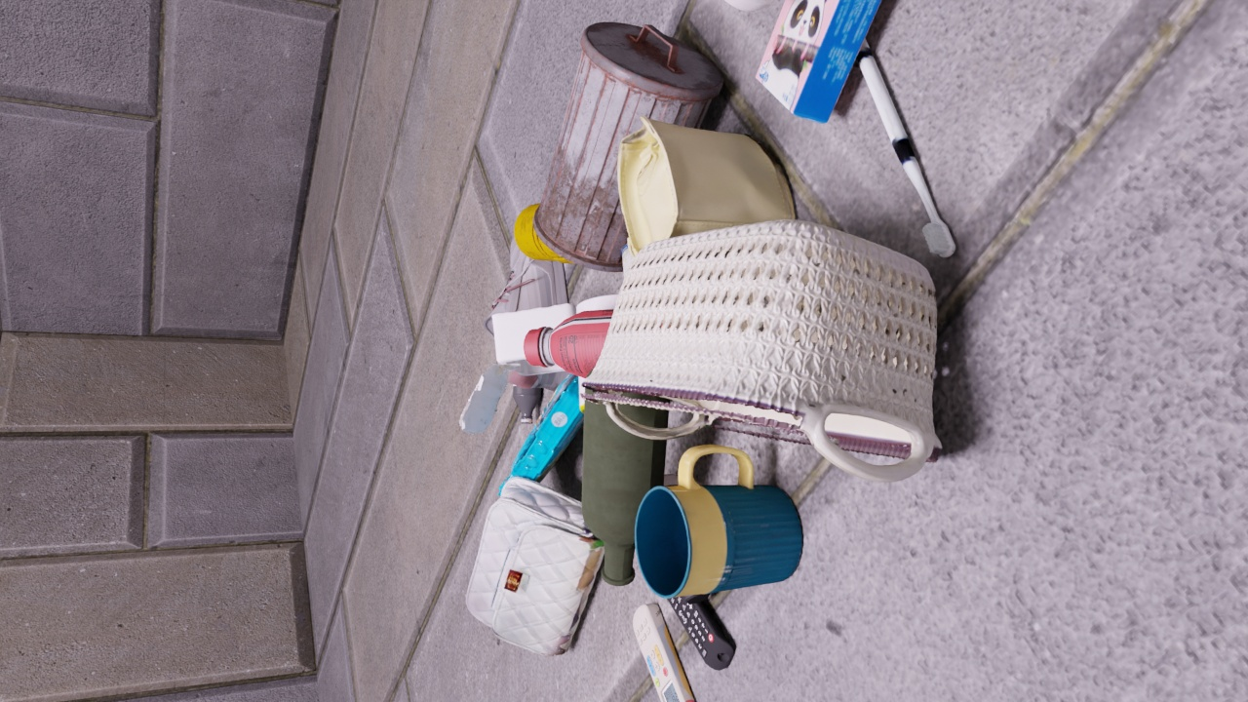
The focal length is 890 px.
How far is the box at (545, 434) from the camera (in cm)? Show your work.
Endpoints: (572, 375), (508, 478)
True size ≈ 13.7 cm
Size in pixels = √((572 - 508)² + (478 - 375)²) = 121 px
Depth = focal length × true size / size in pixels = 890 × 13.7 / 121 = 100.8 cm
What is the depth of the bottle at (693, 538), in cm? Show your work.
Endpoints: (694, 485), (693, 596)
True size ≈ 10.1 cm
Size in pixels = √((694 - 693)² + (596 - 485)²) = 111 px
Depth = focal length × true size / size in pixels = 890 × 10.1 / 111 = 81.0 cm
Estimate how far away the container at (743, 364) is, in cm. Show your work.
Endpoints: (600, 352), (940, 450)
True size ≈ 24.1 cm
Size in pixels = √((940 - 600)² + (450 - 352)²) = 354 px
Depth = focal length × true size / size in pixels = 890 × 24.1 / 354 = 60.6 cm
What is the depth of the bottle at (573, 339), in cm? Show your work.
Endpoints: (523, 343), (605, 343)
True size ≈ 7.4 cm
Size in pixels = 605 - 523 = 82 px
Depth = focal length × true size / size in pixels = 890 × 7.4 / 82 = 80.3 cm
